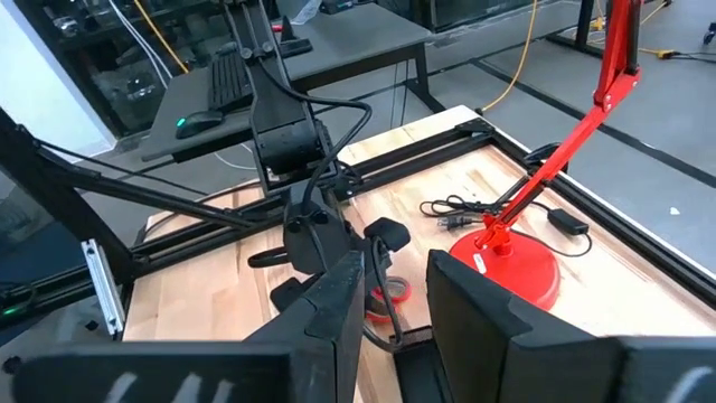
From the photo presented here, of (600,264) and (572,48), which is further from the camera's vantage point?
(572,48)

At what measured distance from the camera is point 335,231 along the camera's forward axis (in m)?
0.342

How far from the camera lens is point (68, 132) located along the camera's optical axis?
3.001 m

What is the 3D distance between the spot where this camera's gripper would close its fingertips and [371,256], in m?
0.297

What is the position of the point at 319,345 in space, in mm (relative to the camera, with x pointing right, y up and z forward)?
(-7, -21, 54)

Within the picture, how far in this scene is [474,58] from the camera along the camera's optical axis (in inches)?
125.14

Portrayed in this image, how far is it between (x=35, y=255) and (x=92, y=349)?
1918 mm

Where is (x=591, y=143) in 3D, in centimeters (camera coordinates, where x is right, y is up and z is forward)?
(126.5, 32.2, 200.6)

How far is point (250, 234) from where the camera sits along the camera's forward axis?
0.675 meters

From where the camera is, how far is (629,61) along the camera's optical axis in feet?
1.249

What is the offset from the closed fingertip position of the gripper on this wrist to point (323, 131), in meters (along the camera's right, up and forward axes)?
(-0.054, 0.095, 0.286)

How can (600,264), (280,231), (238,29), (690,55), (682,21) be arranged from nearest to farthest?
(238,29), (600,264), (280,231), (690,55), (682,21)

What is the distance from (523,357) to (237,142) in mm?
984

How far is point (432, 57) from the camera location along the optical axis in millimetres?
3365

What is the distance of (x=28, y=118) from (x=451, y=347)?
12.622ft

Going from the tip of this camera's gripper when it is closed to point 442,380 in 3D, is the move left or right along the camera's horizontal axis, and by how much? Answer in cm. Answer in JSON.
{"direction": "right", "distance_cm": 7.8}

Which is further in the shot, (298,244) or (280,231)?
(280,231)

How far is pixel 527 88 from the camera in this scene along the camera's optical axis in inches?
102.12

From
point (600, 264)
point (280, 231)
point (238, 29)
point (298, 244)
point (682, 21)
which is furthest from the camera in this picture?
point (682, 21)

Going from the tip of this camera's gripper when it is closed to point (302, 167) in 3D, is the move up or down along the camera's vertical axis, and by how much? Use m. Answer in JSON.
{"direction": "up", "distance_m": 0.055}

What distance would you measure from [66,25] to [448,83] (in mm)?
3033

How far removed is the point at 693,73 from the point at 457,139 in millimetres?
2592

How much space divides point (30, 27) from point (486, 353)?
382.6cm

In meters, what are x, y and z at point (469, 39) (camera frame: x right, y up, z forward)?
(1.022, 1.575, 3.513)

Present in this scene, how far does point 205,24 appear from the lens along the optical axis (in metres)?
3.038

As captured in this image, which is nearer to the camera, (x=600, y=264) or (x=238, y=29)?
(x=238, y=29)

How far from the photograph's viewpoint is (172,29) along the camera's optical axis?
2958 millimetres
